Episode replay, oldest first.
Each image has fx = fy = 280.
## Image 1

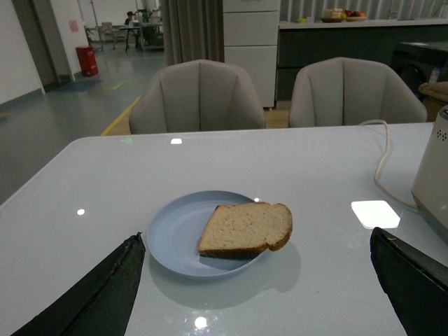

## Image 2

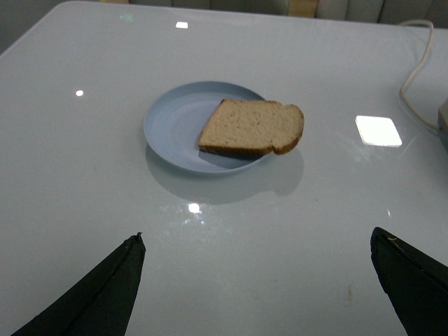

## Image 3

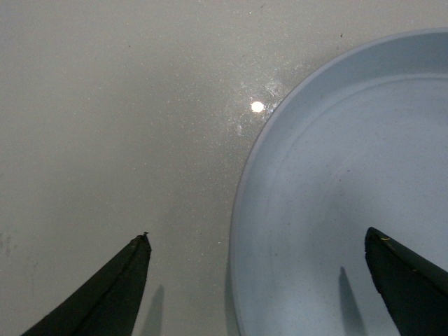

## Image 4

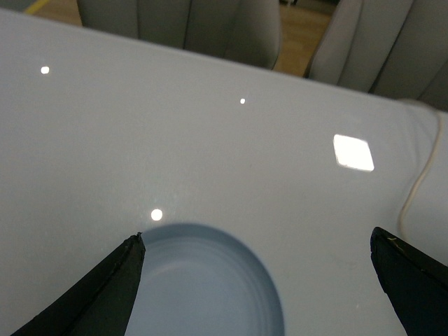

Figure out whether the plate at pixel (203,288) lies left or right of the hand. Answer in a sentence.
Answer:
Relative to the end effector, the plate at pixel (203,288) falls on the left.
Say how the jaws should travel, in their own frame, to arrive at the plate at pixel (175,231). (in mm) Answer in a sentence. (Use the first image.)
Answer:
The three-part move needed to put the fingertips on the plate at pixel (175,231) is 91 mm to the left, 252 mm down and 280 mm forward.
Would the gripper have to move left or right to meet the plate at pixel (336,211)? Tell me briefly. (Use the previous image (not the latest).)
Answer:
The plate at pixel (336,211) lies to the gripper's right.
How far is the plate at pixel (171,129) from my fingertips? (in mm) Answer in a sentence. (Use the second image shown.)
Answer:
The Euclidean distance from the gripper fingertips to the plate at pixel (171,129) is 342 mm.
